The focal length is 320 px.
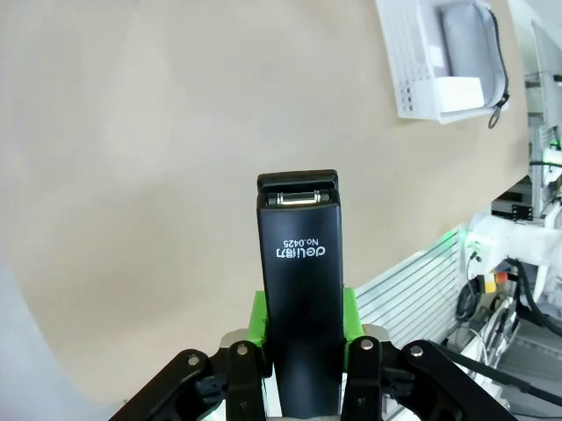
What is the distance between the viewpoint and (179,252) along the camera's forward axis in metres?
0.292

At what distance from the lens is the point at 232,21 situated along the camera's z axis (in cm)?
27.2

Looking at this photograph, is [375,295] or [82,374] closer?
[82,374]

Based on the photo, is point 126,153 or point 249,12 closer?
point 126,153

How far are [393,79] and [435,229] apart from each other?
269 millimetres

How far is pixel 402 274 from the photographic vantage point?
2.302ft

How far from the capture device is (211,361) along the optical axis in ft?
0.322

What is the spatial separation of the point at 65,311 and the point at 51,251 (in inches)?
2.37

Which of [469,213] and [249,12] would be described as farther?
[469,213]

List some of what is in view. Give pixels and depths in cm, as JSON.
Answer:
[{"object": "black stapler", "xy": [301, 272], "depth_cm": 10.4}]

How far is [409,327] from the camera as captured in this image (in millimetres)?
767

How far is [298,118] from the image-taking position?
1.087 feet

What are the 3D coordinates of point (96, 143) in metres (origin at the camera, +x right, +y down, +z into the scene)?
(-0.157, -0.061, 0.234)

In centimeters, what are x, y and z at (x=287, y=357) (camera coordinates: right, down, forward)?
(0.2, 5.3, 11.0)

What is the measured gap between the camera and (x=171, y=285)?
0.293 meters

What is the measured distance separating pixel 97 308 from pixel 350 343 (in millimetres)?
256

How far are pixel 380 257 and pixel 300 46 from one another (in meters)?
0.303

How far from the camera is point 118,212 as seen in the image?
0.255m
